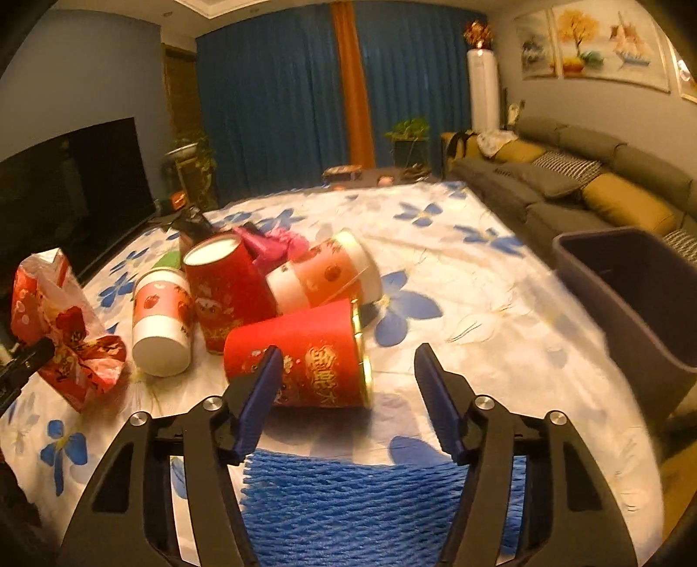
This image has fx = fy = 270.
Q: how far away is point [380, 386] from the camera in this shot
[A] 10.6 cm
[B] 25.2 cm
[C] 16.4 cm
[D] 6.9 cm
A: C
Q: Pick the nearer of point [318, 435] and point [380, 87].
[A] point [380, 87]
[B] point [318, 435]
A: B
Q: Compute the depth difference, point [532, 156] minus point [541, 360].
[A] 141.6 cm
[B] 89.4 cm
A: A
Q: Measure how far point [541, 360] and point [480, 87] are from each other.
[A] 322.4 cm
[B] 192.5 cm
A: A
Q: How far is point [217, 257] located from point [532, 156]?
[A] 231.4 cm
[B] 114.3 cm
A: A
